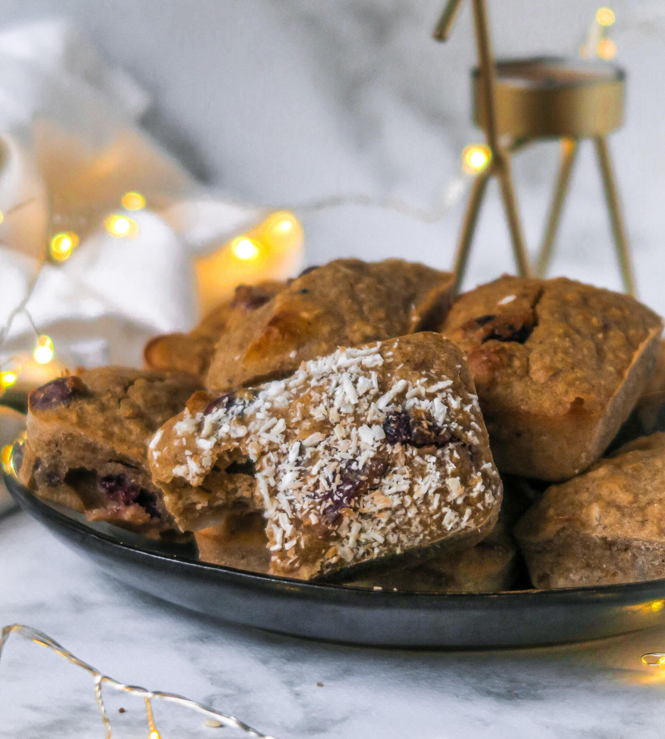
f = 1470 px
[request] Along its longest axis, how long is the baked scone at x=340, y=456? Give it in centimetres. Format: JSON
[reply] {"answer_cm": 6.7}
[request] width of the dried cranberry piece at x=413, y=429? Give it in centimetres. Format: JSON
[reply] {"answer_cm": 0.7}
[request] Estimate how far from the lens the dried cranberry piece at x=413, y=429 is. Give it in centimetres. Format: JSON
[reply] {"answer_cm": 29.4}
